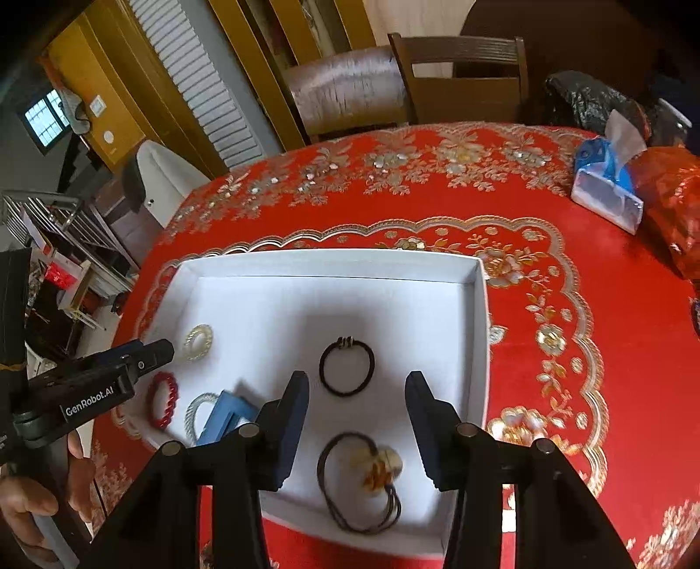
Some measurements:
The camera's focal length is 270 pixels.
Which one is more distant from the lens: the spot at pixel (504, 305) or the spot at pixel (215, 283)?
The spot at pixel (215, 283).
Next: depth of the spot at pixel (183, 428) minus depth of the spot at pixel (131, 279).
-148.4 centimetres.
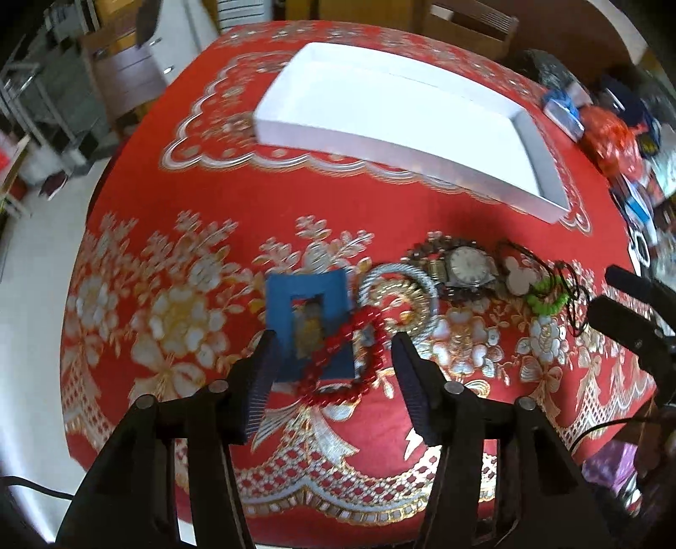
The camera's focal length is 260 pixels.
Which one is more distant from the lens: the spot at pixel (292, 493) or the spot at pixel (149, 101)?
The spot at pixel (149, 101).
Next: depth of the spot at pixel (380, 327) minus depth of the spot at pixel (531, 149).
-9.8 centimetres.
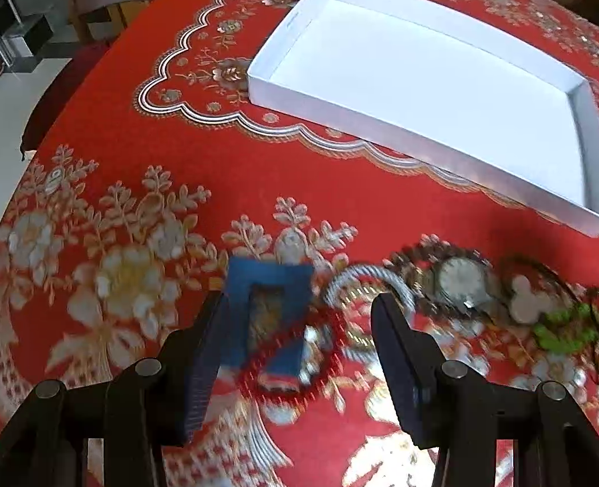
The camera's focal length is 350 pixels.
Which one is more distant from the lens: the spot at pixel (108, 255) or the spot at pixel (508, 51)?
The spot at pixel (508, 51).
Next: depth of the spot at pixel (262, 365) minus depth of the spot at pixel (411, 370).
9.0 centimetres.
